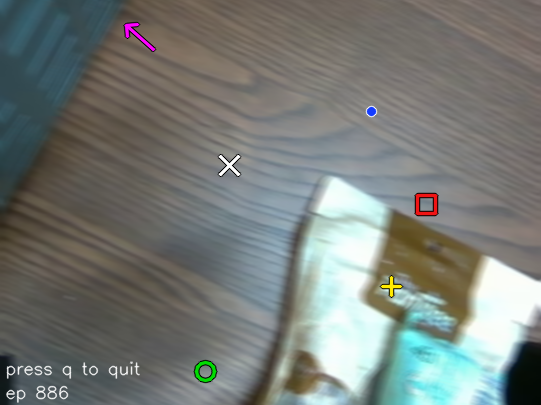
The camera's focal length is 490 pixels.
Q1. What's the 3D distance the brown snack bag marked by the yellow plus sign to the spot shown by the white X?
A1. 11.7 centimetres

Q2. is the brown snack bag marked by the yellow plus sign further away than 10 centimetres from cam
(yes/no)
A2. Yes

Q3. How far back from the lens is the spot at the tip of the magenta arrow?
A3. 28.7 centimetres

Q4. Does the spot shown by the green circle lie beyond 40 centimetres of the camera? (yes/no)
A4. No

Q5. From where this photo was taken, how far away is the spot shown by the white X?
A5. 29.3 centimetres

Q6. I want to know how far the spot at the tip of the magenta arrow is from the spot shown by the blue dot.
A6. 15.8 centimetres

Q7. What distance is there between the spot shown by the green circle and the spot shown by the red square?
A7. 16.8 centimetres

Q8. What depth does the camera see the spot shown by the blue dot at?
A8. 31.0 centimetres

